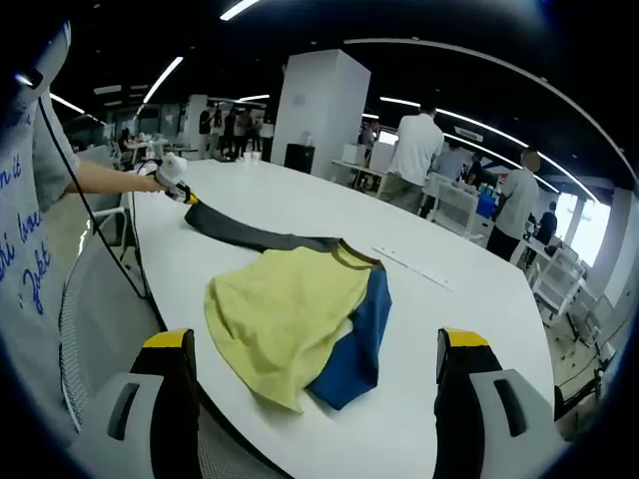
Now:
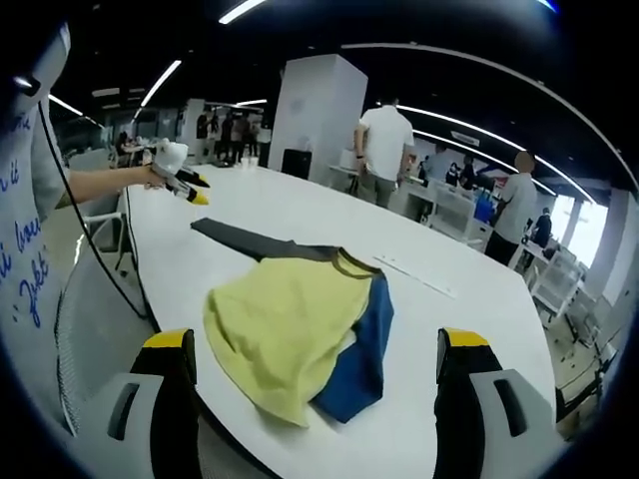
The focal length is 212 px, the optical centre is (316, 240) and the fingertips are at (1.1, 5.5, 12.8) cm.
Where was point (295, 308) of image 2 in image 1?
[293, 297]
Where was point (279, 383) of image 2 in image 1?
[274, 368]
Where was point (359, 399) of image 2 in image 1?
[354, 387]
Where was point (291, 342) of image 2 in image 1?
[288, 330]
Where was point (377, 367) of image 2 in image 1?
[373, 356]
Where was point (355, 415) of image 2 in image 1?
[349, 402]
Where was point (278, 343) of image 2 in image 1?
[275, 331]
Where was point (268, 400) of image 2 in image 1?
[263, 385]
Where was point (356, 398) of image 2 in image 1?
[351, 386]
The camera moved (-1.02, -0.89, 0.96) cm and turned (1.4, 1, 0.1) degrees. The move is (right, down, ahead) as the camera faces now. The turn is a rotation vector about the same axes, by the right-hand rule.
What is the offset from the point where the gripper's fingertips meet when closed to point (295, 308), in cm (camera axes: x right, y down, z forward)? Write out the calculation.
Match in image 1: (293, 297)
Lens distortion: small
Corrected for the turn = (293, 297) rotated by (-1.4, -1, -0.1) degrees = (289, 303)
Disparity in x = 289 - 295 = -6 px, too small to triangulate
Estimated depth ≈ 37.3 cm
Right of the camera ≈ -3.9 cm
Down from the camera ≈ 12.6 cm
From the fingertips = (right, down, depth) - fingertips = (-3.9, 12.6, 37.3) - (1.1, 5.5, 12.8) = (-5.0, 7.1, 24.5) cm
Between the fingers? no
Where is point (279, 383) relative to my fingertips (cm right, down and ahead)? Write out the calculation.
Match in image 1: (274, 368)
Lens distortion: too large to triangulate
Estimated depth ≈ 23.0 cm
Right of the camera ≈ -4.9 cm
Down from the camera ≈ 19.0 cm
From the fingertips = (right, down, depth) - fingertips = (-4.9, 19.0, 23.0) - (1.1, 5.5, 12.8) = (-6.0, 13.5, 10.2) cm
Between the fingers? no
